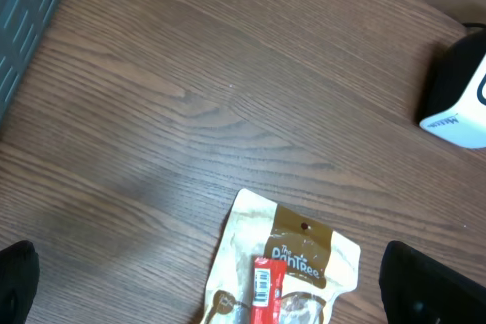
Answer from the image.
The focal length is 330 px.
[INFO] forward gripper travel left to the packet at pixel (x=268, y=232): 0.182 meters.
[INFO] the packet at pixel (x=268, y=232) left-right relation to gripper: Right.
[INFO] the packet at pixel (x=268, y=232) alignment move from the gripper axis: Right by 0.064 meters, down by 0.149 meters.
